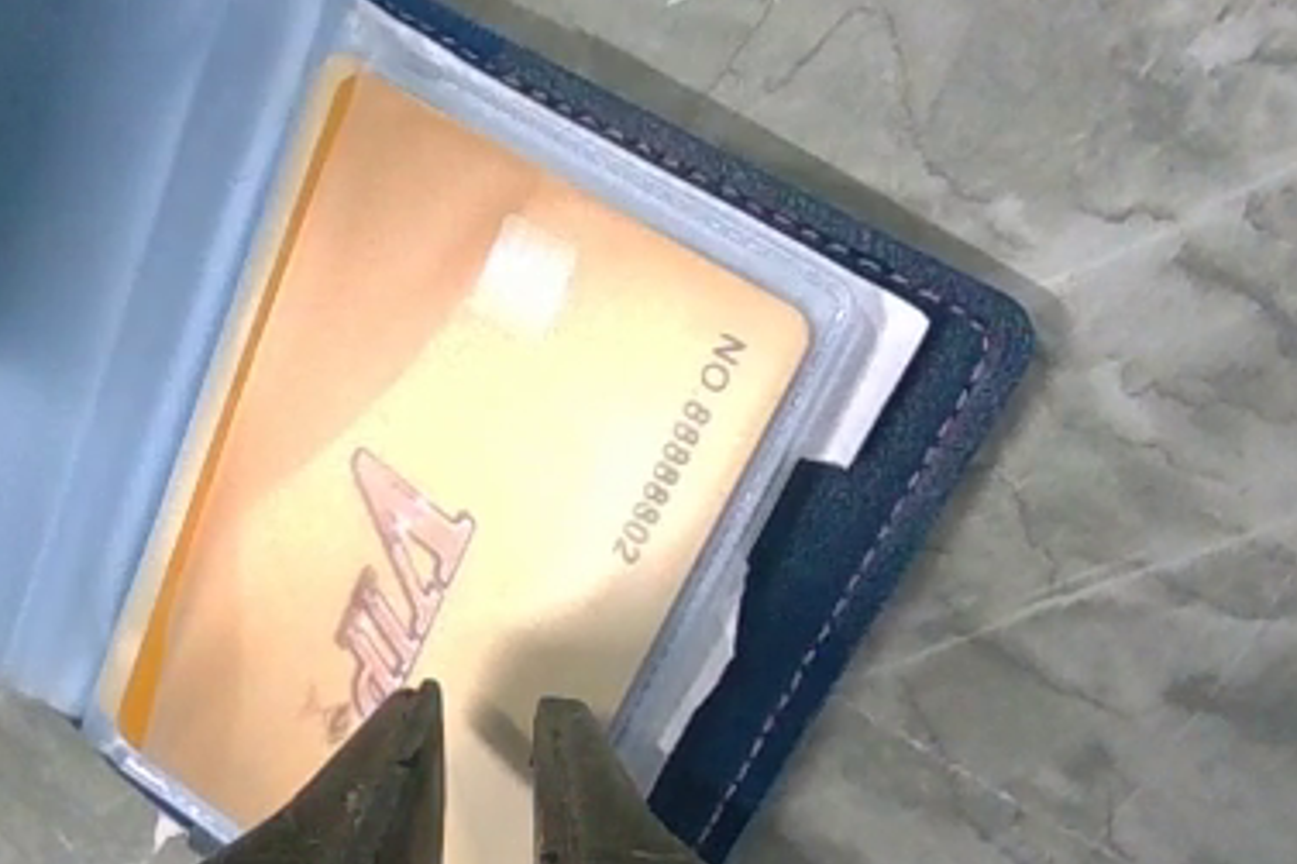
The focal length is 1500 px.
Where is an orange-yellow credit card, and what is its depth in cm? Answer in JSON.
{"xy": [497, 390], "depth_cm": 15.0}
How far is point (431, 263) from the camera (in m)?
0.150
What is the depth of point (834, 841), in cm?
15.8
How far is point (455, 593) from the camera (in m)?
0.157
